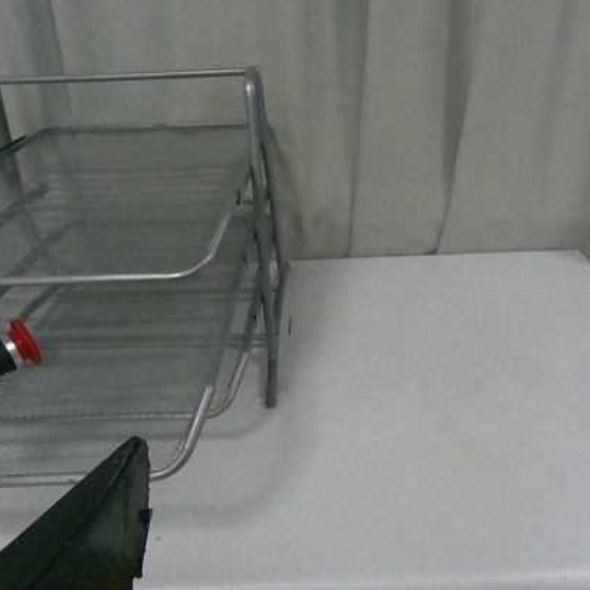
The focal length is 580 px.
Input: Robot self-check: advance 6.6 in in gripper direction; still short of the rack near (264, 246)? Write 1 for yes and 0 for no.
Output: 1
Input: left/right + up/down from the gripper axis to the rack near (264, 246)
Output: 2.1 in to the left, then 5.2 in down.
